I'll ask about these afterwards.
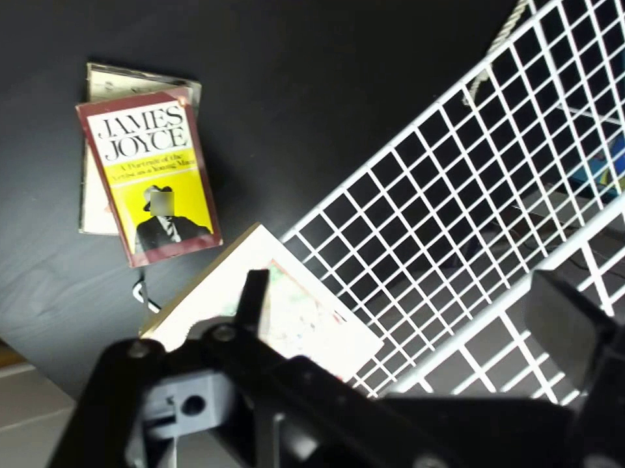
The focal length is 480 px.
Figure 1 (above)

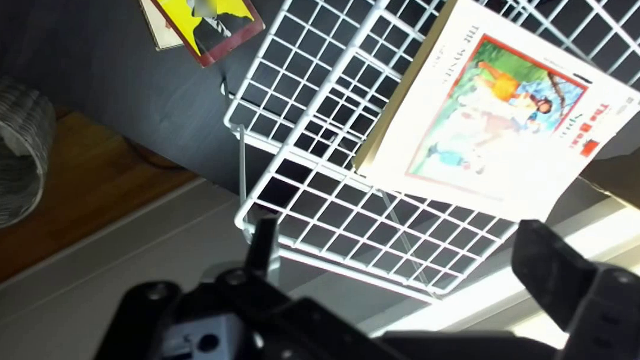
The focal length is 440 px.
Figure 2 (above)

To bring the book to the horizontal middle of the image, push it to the left.
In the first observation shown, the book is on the left.
